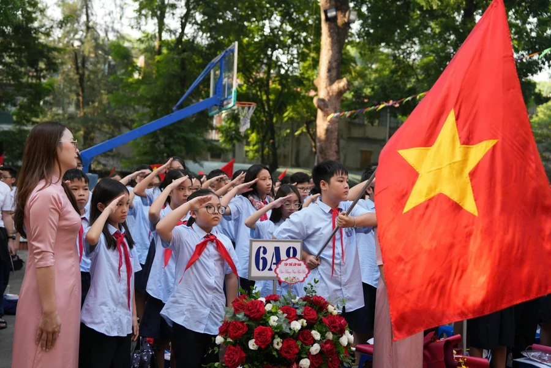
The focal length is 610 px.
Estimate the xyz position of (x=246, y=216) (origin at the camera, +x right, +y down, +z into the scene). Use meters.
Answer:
(-0.33, 0.37, 6.97)

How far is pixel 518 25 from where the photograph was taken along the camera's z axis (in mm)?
14406

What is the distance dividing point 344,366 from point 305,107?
22.0m

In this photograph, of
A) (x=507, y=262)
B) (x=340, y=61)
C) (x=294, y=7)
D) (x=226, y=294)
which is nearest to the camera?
(x=507, y=262)

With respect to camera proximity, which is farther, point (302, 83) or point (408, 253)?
point (302, 83)

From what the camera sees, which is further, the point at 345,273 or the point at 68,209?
the point at 345,273

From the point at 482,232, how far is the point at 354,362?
2.75m

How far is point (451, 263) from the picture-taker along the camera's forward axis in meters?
3.30

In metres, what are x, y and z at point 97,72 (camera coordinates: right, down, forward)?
(-7.75, -4.84, 26.75)

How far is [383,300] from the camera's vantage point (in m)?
4.61

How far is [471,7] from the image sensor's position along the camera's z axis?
51.5 feet

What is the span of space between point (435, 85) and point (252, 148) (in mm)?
23158

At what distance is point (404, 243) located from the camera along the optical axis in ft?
11.1

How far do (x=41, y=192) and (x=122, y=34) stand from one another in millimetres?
23388

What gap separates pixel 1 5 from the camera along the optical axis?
13234mm

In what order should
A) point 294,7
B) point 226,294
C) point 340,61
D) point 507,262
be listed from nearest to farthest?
point 507,262 → point 226,294 → point 340,61 → point 294,7

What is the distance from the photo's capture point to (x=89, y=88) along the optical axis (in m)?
26.3

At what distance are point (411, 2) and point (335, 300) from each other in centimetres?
1322

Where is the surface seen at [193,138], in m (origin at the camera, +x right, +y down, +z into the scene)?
(-2.69, -1.49, 20.05)

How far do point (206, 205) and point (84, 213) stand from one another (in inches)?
62.0

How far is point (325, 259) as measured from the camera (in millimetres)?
5215

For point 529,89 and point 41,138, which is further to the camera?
point 529,89

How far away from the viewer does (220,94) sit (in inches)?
638
